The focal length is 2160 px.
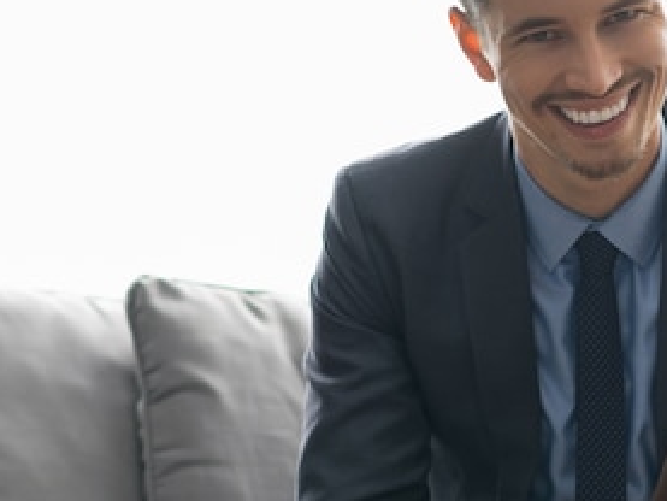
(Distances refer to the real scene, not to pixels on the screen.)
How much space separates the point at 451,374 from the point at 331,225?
0.70 feet

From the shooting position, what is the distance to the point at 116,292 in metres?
3.62

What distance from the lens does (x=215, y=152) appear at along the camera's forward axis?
3621mm

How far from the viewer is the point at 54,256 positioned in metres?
3.63

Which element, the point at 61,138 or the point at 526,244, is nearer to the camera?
the point at 526,244

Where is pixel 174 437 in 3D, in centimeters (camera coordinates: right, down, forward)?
(-19, 23, 263)

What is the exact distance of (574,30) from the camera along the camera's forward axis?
202 cm

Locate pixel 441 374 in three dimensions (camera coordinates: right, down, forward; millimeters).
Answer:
(106, 122, 2116)

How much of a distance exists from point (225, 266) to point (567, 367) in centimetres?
158

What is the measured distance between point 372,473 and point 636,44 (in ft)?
1.58

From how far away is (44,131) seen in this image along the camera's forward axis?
3609mm

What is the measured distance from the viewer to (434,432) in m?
2.17

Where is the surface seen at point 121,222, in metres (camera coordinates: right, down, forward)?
(-0.35, -0.05, 3.62)

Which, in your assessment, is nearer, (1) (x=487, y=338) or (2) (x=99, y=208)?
(1) (x=487, y=338)

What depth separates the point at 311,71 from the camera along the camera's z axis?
3.64 metres

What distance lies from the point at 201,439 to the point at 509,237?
2.16ft

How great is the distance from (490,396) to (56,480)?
0.73 m

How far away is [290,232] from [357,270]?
1475 millimetres

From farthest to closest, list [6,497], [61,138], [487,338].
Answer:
[61,138], [6,497], [487,338]

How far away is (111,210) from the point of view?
362 centimetres

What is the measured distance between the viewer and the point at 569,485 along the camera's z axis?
207cm

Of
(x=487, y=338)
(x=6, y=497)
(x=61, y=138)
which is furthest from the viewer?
(x=61, y=138)

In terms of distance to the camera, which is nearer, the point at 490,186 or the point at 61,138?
the point at 490,186
